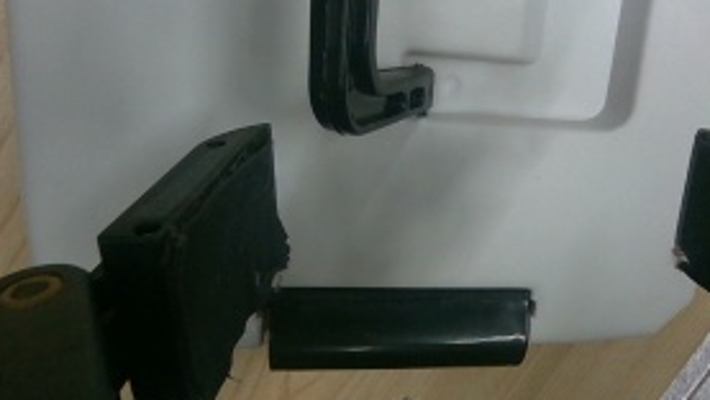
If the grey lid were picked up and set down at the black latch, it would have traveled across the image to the right.
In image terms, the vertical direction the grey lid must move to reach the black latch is down.
